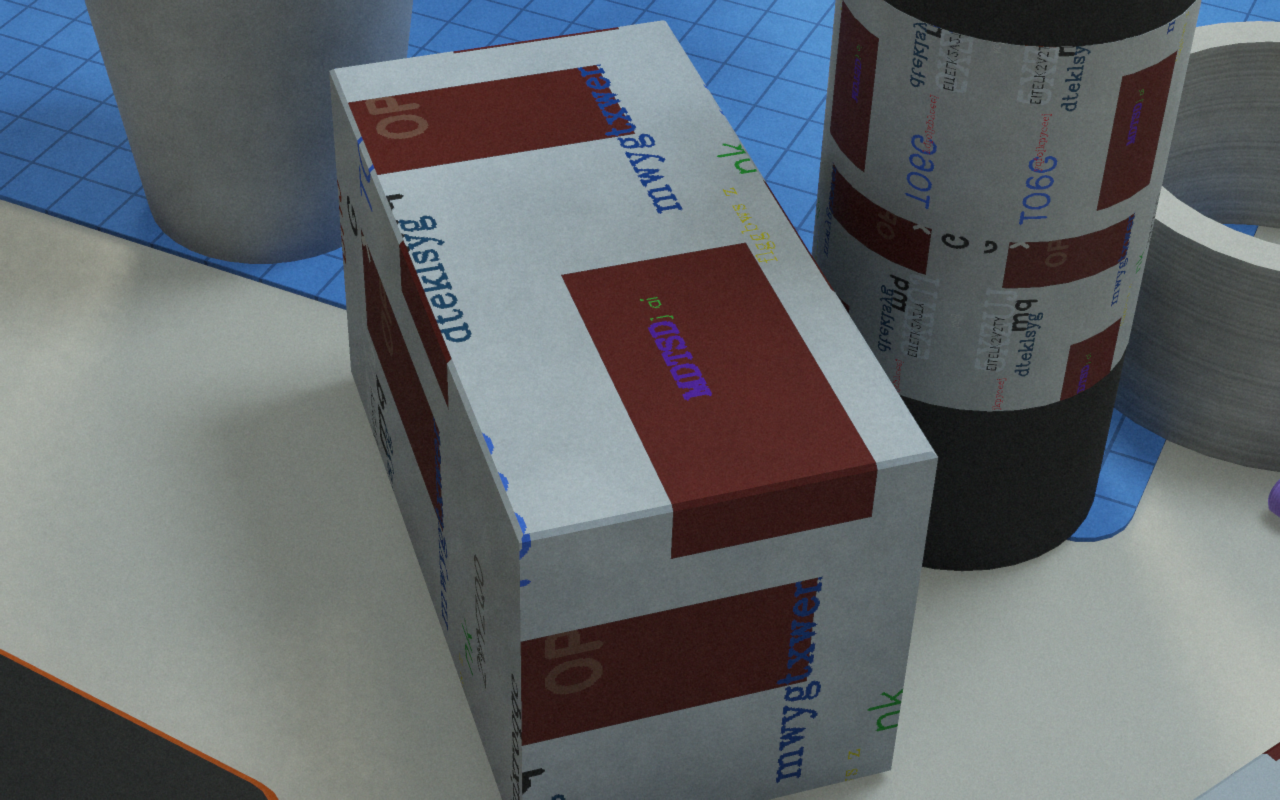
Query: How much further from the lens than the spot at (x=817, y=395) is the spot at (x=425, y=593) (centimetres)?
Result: About 7.0 cm further away.
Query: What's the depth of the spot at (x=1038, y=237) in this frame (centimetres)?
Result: Depth: 37.9 cm.
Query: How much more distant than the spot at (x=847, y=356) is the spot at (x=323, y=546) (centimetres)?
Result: Depth difference is 7.1 cm.
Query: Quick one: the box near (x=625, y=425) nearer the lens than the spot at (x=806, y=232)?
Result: Yes
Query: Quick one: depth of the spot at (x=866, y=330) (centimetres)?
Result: I'd say 40.4 cm.
